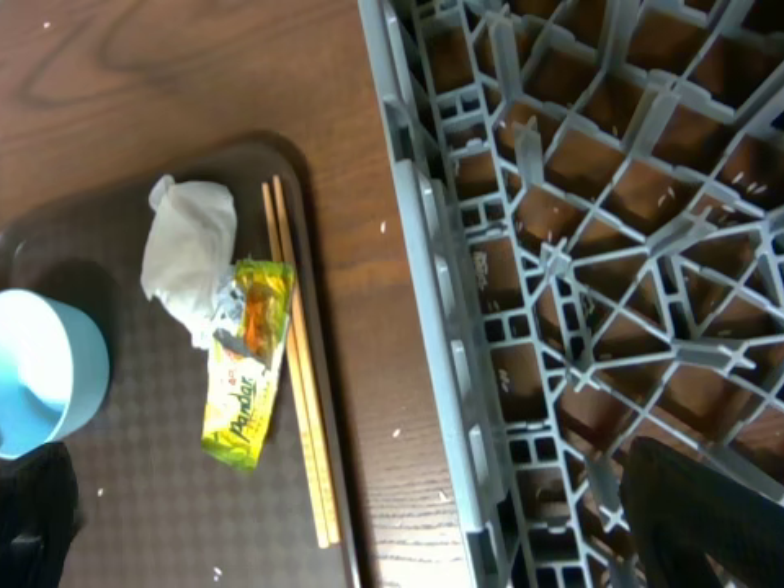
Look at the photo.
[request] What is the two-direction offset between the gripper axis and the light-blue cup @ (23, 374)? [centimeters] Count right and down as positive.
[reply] -27.0, 16.8
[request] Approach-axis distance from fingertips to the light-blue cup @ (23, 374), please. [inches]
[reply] 11.3
